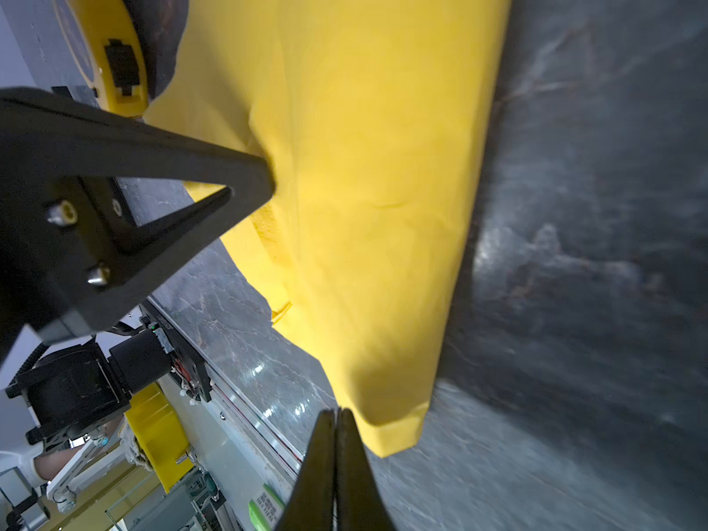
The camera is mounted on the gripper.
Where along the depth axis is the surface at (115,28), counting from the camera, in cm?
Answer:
12.6 cm
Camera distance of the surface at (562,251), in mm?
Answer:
66 mm
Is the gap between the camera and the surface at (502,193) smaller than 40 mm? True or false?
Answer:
false
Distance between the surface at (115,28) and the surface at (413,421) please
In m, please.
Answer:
0.200 m
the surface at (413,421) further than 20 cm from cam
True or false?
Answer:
false
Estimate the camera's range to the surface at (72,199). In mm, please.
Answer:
82 mm
